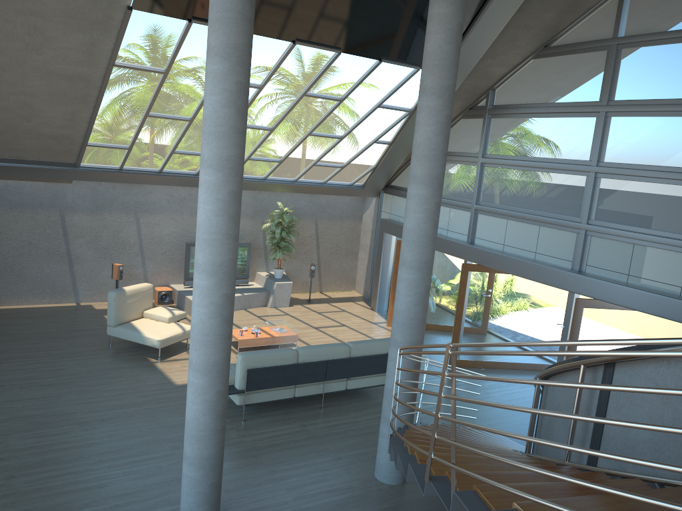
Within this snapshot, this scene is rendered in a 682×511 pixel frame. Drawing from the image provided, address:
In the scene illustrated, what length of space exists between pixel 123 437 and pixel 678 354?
6.95 metres

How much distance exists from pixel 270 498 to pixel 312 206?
9.75 m

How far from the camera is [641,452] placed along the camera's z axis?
3.45m

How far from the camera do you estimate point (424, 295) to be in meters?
6.49

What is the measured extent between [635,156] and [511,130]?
2.48m

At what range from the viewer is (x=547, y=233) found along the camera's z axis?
973cm

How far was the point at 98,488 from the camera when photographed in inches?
245

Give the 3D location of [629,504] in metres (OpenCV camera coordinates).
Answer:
(1.30, 1.12, 2.66)

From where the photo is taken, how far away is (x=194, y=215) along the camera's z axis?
13709 mm

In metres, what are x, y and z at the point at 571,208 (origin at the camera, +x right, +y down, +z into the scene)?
(3.65, -0.74, 9.33)

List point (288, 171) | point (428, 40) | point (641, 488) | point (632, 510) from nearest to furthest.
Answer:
1. point (632, 510)
2. point (641, 488)
3. point (428, 40)
4. point (288, 171)

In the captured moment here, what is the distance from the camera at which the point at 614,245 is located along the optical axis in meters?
8.71

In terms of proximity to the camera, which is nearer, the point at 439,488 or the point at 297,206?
the point at 439,488

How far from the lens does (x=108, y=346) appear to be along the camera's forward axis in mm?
10327

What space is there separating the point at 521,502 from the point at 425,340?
1004 cm

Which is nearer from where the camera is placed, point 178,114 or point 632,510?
point 632,510

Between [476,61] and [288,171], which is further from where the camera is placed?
[288,171]

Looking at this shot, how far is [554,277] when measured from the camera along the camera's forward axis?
365 inches

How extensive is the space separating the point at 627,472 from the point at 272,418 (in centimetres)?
558

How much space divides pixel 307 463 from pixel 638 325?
17.7 ft

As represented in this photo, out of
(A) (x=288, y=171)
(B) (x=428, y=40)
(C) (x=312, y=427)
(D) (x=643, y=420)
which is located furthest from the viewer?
(A) (x=288, y=171)

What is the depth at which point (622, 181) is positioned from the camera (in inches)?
339

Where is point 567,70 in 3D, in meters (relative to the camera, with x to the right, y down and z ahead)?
(3.60, -2.95, 9.39)
